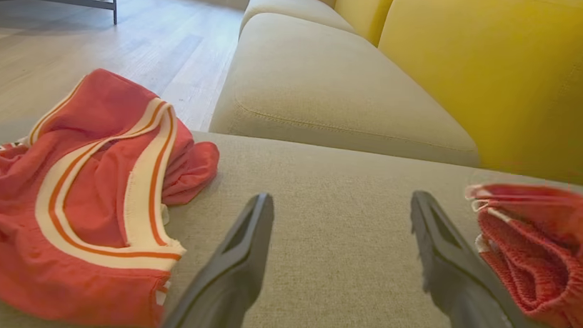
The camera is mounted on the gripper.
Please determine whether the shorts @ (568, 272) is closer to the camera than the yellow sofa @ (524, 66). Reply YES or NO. YES
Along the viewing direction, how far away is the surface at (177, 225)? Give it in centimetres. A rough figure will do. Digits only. 29
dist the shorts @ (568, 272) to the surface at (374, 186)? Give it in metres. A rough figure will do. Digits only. 0.20
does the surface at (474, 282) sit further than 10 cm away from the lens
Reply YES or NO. NO
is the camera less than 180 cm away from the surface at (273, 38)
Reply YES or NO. YES
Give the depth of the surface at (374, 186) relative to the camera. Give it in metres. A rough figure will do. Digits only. 0.39
